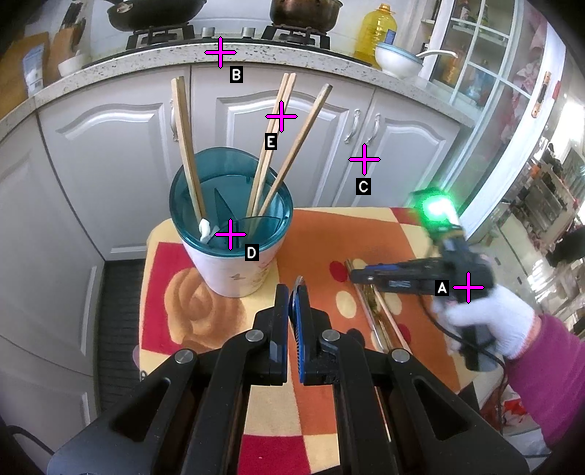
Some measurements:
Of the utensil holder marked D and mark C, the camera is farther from mark C.
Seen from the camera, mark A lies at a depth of 15 centimetres.
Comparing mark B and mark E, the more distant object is mark B.
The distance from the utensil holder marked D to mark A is 23 centimetres.
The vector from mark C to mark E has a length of 51 centimetres.
